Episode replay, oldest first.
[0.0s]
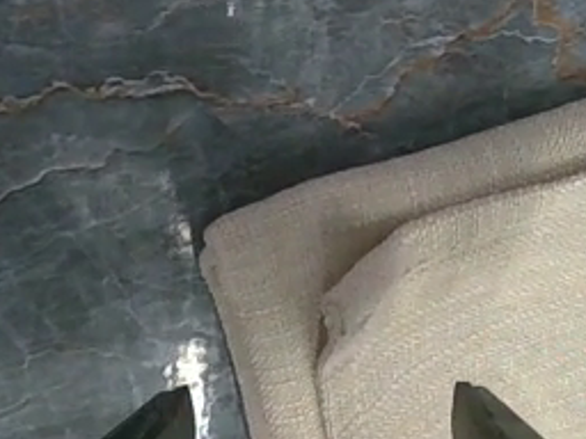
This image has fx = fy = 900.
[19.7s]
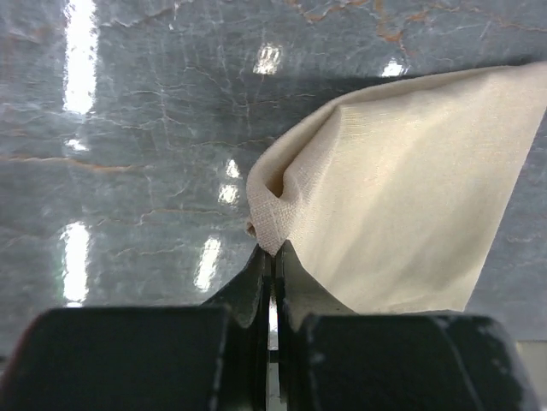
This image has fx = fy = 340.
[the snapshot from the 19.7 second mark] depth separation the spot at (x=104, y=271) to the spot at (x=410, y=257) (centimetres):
6
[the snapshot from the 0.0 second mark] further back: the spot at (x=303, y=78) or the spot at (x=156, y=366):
spot at (x=156, y=366)
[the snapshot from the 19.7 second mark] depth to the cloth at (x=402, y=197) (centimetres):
25
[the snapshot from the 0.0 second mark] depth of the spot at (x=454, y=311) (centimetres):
17
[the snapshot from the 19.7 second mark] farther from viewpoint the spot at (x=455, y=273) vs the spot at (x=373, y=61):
spot at (x=455, y=273)
